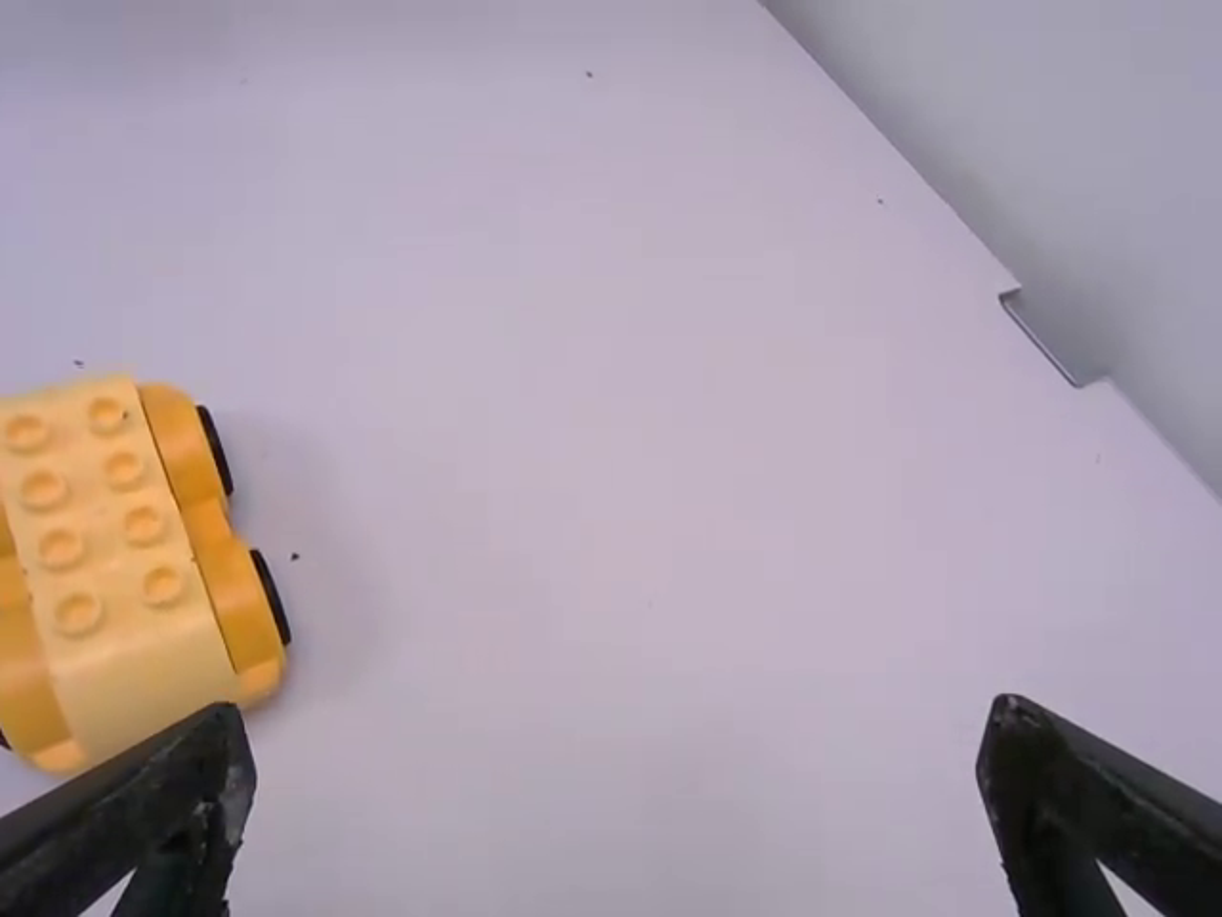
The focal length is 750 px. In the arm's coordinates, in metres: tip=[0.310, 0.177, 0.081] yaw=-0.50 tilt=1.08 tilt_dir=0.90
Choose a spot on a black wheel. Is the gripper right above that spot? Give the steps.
Black wheel: at (256, 554)
Where the gripper would land: (476, 860)
Gap right in the picture ≈ -0.067 m
Gap up in the picture ≈ 0.065 m
Picture right, in the arm's axes = (cos(yaw), sin(yaw)) = (cos(-0.50), sin(-0.50)) = (0.878, -0.479)
Picture up, in the arm's axes = (-sin(yaw), cos(yaw)) = (0.479, 0.878)
Move = gap right * picture right + gap up * picture up = -0.067 * (0.878, -0.479) + 0.065 * (0.479, 0.878) = (-0.028, 0.089) m
New position = tip + move = (0.310, 0.177) + (-0.028, 0.089) = (0.282, 0.266) m
Length of the move = sqrt((-0.028)^2 + 0.089^2) = 0.093 m
Lined up (within 0.02 m)? 0.093 >= 0.02, so no
